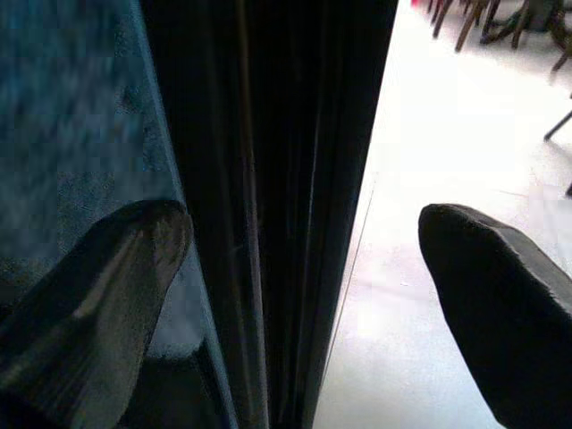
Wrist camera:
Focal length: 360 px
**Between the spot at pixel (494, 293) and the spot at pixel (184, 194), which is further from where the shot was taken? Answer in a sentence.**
The spot at pixel (184, 194) sits farther back.

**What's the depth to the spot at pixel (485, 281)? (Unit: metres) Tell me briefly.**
About 0.074 m from the camera.

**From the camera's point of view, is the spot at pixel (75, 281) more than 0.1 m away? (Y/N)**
N

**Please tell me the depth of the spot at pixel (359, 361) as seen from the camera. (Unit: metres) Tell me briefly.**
Close to 0.874 m.

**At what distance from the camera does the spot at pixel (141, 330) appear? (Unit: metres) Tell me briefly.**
Maybe 0.075 m.

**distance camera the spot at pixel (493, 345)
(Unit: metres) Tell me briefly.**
Roughly 0.071 m from the viewpoint.

